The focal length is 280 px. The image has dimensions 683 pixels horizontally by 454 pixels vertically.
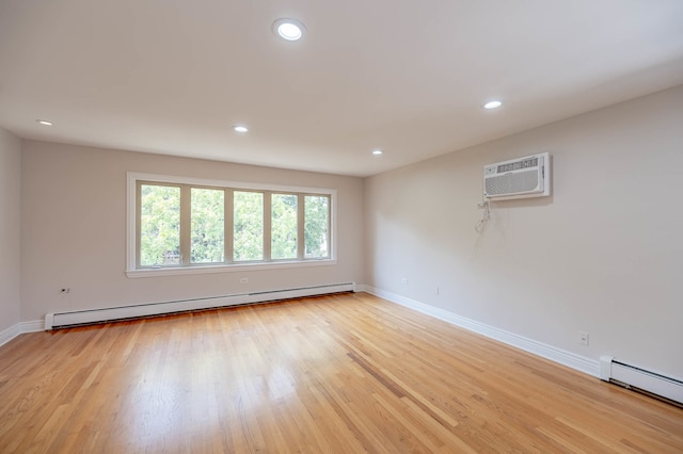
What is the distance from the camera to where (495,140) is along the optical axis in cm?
347

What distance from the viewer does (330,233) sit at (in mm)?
5742

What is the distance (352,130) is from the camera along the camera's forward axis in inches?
125

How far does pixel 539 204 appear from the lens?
302cm

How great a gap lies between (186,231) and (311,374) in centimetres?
317

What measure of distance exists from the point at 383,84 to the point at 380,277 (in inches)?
156

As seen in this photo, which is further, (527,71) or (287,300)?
(287,300)

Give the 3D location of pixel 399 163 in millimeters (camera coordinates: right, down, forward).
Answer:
(980, -1070, 4750)

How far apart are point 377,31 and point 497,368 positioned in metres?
2.98

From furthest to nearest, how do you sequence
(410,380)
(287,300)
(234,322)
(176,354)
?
(287,300) → (234,322) → (176,354) → (410,380)

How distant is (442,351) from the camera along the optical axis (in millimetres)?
3061

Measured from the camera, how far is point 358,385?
7.79 ft

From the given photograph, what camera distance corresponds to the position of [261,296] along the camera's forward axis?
495 cm

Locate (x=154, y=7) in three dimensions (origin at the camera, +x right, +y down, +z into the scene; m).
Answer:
(-0.93, -1.09, 1.40)

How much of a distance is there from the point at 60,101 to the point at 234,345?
111 inches

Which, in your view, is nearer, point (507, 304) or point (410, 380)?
point (410, 380)

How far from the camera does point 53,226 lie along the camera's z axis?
12.0ft

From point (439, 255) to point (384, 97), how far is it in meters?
2.65

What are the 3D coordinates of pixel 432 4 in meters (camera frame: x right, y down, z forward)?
(0.45, -1.09, 1.38)

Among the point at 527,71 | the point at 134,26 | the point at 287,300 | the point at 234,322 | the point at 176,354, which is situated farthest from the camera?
the point at 287,300

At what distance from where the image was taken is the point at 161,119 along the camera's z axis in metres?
2.88

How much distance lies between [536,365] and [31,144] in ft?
20.8

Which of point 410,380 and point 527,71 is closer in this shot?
point 527,71
